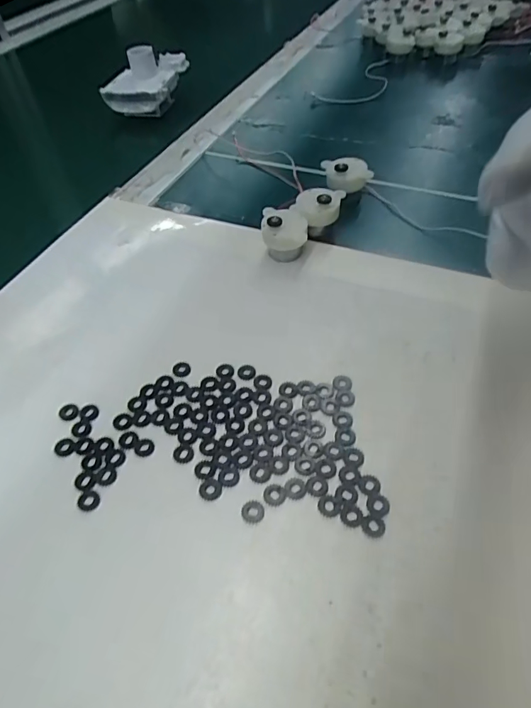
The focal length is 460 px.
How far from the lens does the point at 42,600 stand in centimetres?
19.5

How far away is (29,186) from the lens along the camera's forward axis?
33.44 inches

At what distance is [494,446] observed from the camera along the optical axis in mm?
220

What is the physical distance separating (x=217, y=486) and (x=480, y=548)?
0.121m

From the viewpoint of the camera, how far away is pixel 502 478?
21.1cm

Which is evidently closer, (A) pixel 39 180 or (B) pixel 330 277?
(B) pixel 330 277

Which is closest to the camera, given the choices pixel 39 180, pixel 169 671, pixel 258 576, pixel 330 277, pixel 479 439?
pixel 169 671

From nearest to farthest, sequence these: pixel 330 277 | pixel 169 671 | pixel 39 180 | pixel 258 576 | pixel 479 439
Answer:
pixel 169 671, pixel 258 576, pixel 479 439, pixel 330 277, pixel 39 180

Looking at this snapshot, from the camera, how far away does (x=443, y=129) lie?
1.459 ft

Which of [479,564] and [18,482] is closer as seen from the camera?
[479,564]

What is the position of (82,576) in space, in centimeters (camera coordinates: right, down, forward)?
(-8.1, 9.8, 20.1)

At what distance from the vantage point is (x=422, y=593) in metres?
0.190

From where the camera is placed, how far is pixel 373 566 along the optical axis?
199 millimetres

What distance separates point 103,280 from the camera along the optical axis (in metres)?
0.334

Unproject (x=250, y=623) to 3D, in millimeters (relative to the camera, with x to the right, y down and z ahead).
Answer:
(-6, 111, 188)

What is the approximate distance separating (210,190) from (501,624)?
392mm

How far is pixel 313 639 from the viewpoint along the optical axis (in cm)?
18.4

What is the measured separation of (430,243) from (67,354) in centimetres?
26.5

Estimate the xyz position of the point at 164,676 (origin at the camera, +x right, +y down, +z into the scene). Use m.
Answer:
(-0.039, 0.125, 0.177)

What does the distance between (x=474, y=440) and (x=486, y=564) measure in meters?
0.058

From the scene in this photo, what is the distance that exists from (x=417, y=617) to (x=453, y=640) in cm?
1.5

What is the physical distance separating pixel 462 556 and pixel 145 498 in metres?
0.147

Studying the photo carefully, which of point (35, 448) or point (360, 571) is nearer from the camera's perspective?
point (360, 571)
